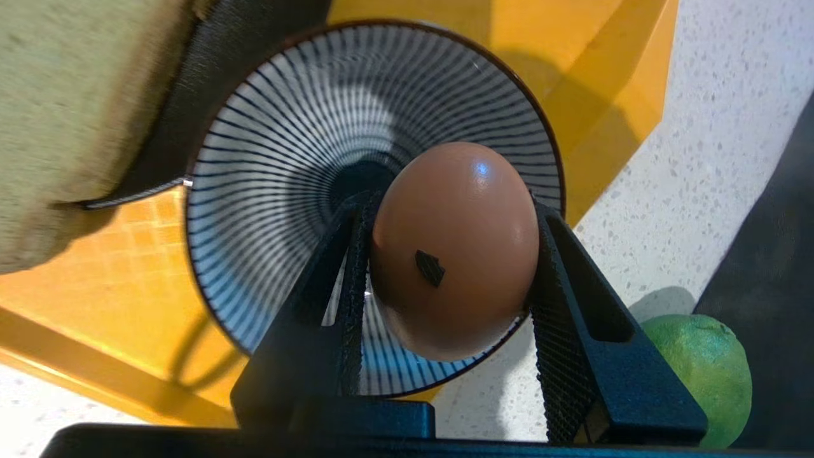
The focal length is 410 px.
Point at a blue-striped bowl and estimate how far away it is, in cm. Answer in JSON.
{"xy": [379, 90], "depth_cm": 13.6}
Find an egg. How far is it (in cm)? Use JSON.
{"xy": [456, 234], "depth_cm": 8.8}
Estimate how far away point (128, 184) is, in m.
0.137
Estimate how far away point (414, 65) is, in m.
0.127
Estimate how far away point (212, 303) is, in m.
0.116
